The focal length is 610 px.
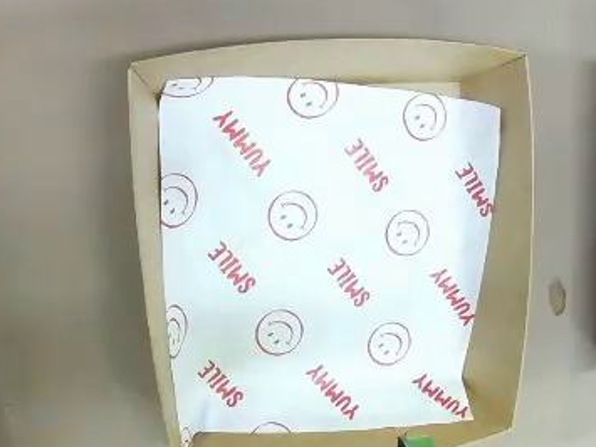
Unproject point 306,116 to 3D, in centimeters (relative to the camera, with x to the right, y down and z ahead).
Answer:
(0.3, -3.7, 20.7)

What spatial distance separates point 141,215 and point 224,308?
0.168 ft

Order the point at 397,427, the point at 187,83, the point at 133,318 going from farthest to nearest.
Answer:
the point at 397,427
the point at 133,318
the point at 187,83

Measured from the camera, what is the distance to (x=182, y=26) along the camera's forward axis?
194mm

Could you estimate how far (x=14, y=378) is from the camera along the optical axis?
0.199 meters

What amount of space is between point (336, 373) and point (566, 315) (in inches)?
4.42

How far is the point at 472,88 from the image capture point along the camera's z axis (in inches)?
8.49

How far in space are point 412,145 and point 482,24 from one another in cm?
5.7

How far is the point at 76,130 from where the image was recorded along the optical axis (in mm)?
191

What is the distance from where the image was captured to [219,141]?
0.199 meters

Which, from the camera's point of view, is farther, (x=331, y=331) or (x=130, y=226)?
(x=331, y=331)

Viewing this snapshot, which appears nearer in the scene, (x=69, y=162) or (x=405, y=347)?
(x=69, y=162)

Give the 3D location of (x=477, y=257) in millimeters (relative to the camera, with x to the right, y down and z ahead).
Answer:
(71, 13, 231)

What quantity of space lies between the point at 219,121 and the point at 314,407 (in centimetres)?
11.3

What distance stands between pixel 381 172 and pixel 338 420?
0.097 m

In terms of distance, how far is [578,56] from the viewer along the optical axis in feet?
0.772

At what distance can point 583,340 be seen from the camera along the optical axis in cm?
26.2

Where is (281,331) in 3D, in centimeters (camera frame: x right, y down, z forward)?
(-0.6, 4.0, 22.2)

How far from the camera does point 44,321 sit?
0.199 metres

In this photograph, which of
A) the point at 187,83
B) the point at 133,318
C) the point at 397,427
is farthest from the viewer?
the point at 397,427

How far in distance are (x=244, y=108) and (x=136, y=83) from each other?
0.040 m

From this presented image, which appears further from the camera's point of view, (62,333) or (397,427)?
(397,427)

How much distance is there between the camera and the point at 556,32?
231 mm
